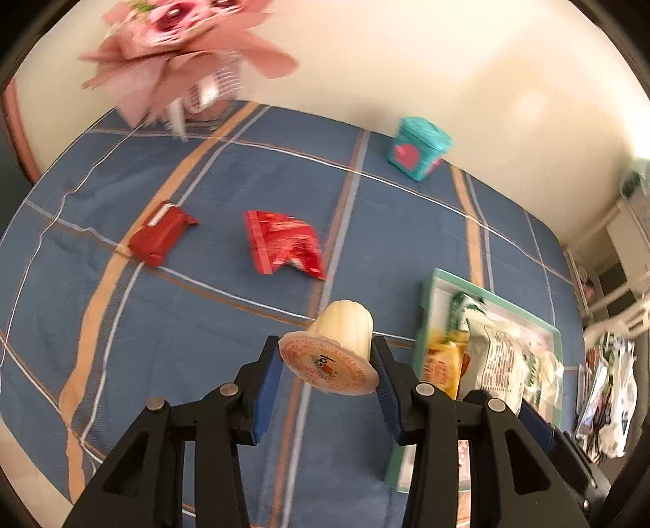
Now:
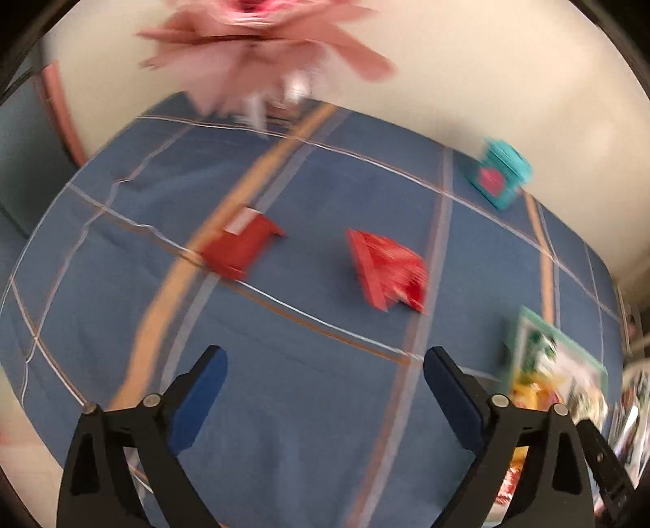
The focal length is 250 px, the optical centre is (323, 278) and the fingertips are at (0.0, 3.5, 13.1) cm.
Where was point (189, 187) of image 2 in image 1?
[124, 191]
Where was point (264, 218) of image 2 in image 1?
[180, 211]
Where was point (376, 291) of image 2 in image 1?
[264, 259]
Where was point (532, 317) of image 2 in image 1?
[453, 278]
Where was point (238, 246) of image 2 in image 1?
[156, 236]
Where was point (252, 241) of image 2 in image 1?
[167, 231]
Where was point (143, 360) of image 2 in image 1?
[89, 345]
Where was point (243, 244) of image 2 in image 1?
[159, 234]
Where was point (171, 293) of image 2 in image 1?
[108, 283]
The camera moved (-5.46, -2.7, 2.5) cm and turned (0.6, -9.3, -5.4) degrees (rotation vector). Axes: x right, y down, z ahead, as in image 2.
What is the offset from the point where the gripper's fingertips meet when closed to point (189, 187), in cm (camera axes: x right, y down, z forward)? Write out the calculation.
Match in image 1: (124, 191)
Lens distortion: too large to triangulate
Depth by eye ~ 27.3 cm
Right of the camera ~ -17.3 cm
Down from the camera ~ -11.7 cm
From the fingertips = (right, down, depth) - fingertips = (-17.3, -11.7, 27.3) - (0.0, 3.5, 13.1) = (-17.3, -15.2, 14.2) cm
Is that point where the fingertips would close? no
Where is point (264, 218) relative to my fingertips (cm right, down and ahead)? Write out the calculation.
Match in image 1: (180, 211)
Lens distortion: too large to triangulate
Depth by eye ~ 23.4 cm
Right of the camera ~ -5.8 cm
Down from the camera ~ -5.8 cm
From the fingertips = (right, down, depth) - fingertips = (-5.8, -5.8, 23.4) - (0.0, 3.5, 13.1) = (-5.8, -9.3, 10.3) cm
Is that point where the fingertips would close? no
